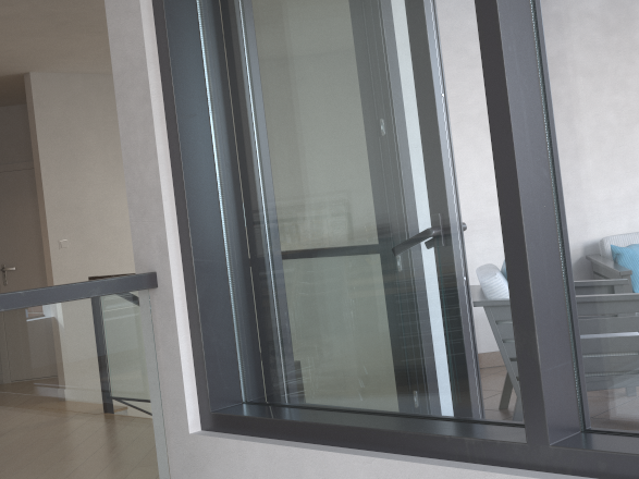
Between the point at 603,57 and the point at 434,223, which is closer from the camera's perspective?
the point at 603,57

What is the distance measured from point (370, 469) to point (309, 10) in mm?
1240

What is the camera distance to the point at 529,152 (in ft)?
6.83

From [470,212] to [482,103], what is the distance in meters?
0.26

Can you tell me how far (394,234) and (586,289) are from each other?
579 millimetres

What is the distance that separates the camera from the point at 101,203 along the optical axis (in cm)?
835

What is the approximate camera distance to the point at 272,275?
2886 mm

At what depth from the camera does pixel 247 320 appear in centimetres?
300

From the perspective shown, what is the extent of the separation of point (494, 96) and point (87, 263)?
6606 millimetres

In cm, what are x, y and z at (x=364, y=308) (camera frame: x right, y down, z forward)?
(12, 19, 261)

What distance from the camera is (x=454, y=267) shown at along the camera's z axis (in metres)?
2.36

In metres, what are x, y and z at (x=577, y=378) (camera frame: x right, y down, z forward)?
(0.57, 0.31, 2.13)

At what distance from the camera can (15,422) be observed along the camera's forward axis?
2.73 metres

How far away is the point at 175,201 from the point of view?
2999mm

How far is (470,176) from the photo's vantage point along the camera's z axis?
2.30 m

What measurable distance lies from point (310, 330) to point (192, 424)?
52 cm

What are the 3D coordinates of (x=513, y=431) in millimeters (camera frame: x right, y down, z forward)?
(448, 444, 2223)

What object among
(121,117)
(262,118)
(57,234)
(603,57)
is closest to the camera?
(603,57)

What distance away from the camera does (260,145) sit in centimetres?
287

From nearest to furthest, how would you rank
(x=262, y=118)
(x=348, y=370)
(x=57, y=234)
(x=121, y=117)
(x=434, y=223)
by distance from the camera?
(x=434, y=223)
(x=348, y=370)
(x=262, y=118)
(x=121, y=117)
(x=57, y=234)

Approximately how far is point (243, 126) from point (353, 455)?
1051mm

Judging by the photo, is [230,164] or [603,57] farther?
[230,164]

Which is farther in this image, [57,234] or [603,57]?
[57,234]
